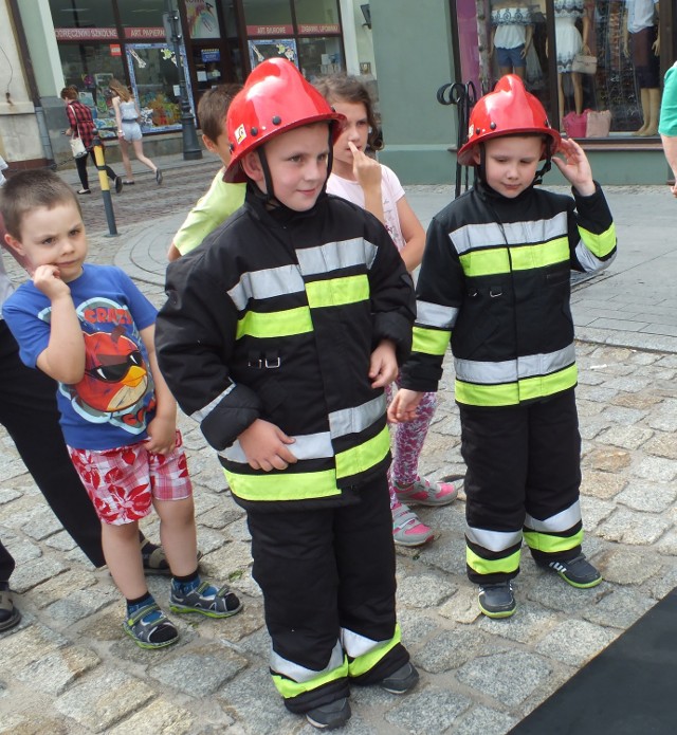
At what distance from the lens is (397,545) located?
3385mm

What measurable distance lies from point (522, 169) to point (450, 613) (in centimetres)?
145

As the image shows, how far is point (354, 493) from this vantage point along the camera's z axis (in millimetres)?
2404

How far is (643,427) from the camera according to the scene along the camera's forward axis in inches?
163

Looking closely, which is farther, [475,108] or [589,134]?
[589,134]

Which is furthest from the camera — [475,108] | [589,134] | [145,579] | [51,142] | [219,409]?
[51,142]

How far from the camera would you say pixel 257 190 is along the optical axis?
2311 mm

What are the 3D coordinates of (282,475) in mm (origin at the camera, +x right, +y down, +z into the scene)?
(-148, 287, 2336)

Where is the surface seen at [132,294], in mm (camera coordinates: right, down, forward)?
(-679, -241, 2898)

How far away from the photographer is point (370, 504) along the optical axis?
2.49 meters

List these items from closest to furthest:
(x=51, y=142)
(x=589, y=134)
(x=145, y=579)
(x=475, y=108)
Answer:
(x=475, y=108), (x=145, y=579), (x=589, y=134), (x=51, y=142)

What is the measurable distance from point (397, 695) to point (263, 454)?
0.86m

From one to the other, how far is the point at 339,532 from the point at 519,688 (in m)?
0.68

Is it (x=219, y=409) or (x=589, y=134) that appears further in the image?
(x=589, y=134)

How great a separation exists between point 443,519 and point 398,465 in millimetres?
283

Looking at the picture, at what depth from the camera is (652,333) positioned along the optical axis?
527cm

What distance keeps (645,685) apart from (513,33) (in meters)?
9.57

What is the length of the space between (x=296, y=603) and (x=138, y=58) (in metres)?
21.9

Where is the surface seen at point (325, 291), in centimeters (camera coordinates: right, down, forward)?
(-3, -20, 229)

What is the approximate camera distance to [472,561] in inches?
116

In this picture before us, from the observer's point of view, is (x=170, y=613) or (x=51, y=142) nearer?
(x=170, y=613)

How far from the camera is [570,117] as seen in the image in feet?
34.3

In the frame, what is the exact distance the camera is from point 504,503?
286cm
